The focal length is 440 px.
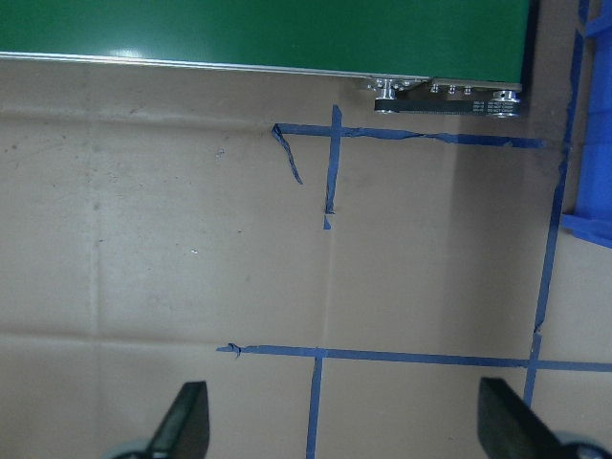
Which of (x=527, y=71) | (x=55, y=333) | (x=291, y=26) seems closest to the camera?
(x=291, y=26)

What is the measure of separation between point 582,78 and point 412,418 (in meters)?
0.405

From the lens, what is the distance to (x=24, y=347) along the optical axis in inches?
19.33

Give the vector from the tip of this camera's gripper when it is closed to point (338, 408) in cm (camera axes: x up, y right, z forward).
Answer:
(-14.5, 2.3, 34.3)

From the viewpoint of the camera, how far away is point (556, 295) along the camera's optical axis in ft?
1.590

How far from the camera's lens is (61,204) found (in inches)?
18.40

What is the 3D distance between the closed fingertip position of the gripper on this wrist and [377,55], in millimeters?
303

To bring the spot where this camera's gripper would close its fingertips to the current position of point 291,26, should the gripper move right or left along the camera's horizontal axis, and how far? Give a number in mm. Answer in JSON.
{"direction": "left", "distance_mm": 26}

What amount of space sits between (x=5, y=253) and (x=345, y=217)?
14.44 inches

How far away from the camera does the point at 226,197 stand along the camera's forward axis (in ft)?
1.533

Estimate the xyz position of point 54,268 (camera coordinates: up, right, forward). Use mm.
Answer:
(-42, -272, 478)

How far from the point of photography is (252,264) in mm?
478

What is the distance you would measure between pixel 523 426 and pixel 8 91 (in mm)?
529

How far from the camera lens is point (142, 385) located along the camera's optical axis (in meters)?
0.498

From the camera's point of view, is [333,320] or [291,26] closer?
[291,26]

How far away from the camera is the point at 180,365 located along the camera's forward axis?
0.495 meters

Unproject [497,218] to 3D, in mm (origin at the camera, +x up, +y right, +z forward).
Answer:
(12, 201, 472)

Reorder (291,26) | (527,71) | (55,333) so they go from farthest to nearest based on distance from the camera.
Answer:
(55,333), (527,71), (291,26)

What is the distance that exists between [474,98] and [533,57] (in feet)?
0.373

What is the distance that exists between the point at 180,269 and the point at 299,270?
0.421ft

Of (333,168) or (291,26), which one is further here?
(333,168)

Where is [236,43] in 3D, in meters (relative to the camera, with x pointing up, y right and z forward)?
(0.158, -0.061, 0.377)

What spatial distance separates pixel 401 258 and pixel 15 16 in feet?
1.381

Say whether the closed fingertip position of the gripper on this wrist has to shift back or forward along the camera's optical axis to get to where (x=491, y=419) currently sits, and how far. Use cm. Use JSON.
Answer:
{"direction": "back", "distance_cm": 2.7}

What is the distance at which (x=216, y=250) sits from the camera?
0.475 m

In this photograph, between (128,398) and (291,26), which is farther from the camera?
(128,398)

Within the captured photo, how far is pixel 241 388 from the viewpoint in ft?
1.637
